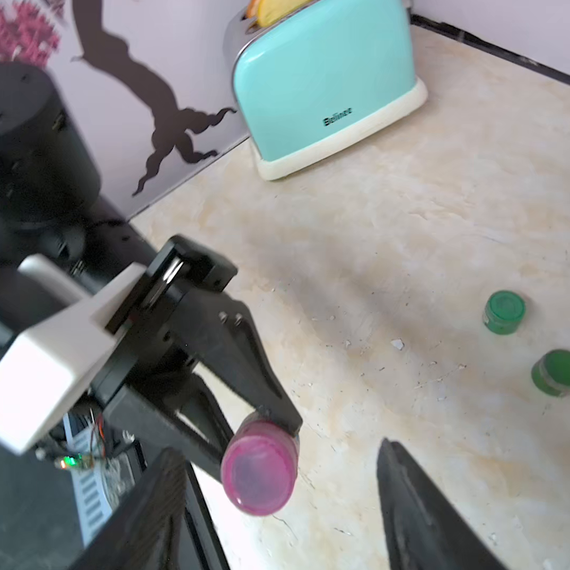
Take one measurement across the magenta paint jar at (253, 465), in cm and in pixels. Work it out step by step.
Real size: about 3.2 cm
Opposite edges: (227, 449), (292, 488)
Size in pixels = sqrt((292 - 227)^2 + (488 - 449)^2) = 76 px
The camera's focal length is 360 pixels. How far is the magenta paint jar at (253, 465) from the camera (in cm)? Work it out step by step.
Distance = focal length * real size / size in pixels = 360 * 3.2 / 76 = 15.2 cm
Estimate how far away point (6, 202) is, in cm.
17.8
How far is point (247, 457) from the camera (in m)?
0.155
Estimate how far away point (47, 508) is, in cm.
41.3
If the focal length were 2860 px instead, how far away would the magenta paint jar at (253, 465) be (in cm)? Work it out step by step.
Distance = focal length * real size / size in pixels = 2860 * 3.2 / 76 = 120.4 cm
